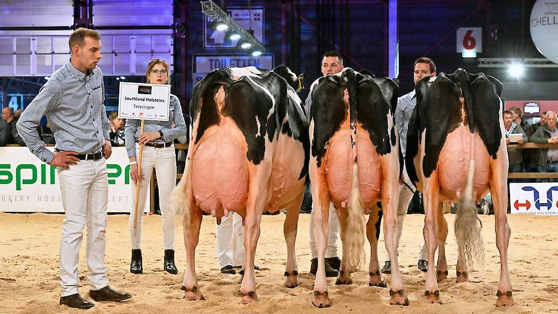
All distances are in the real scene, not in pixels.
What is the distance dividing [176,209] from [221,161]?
1.76 ft

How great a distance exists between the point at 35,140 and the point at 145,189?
171 centimetres

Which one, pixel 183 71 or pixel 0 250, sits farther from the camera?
pixel 183 71

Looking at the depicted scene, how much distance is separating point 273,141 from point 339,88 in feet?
2.18

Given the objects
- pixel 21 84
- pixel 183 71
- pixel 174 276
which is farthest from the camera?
pixel 21 84

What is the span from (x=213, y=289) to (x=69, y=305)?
1.21 metres

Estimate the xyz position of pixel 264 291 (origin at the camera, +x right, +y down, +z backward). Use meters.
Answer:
(-0.12, 1.14, -5.15)

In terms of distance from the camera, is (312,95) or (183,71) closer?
(312,95)

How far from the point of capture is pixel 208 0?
53.0 feet

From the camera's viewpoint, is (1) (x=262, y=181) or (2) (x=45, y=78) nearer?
(1) (x=262, y=181)

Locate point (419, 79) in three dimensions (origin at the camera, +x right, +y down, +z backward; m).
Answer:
(1.28, -0.70, -5.54)

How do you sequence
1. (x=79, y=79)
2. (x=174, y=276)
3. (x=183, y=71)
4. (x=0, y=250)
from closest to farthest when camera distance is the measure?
(x=79, y=79) → (x=174, y=276) → (x=0, y=250) → (x=183, y=71)

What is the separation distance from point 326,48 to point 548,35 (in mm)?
7192

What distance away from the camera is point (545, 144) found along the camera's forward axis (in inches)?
429

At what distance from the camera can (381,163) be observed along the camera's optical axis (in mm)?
4691

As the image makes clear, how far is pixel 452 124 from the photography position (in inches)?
185

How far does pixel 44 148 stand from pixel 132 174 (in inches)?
59.0

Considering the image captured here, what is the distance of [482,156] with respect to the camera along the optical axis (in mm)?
4613

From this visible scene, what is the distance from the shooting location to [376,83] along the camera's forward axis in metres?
4.82

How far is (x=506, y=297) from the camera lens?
4.48 meters

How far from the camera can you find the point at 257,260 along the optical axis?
677 cm

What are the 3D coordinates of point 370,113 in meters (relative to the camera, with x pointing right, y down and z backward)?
(0.71, -0.34, -4.70)

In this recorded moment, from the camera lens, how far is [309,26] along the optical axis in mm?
19875
